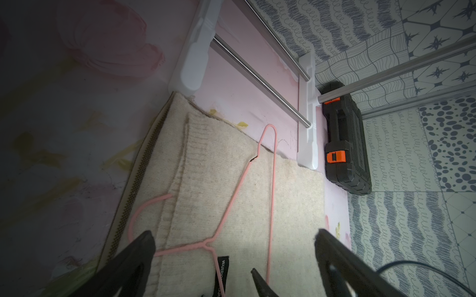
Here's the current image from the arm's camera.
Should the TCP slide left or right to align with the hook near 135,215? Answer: Left.
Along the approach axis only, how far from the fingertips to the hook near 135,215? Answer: Around 65 millimeters.
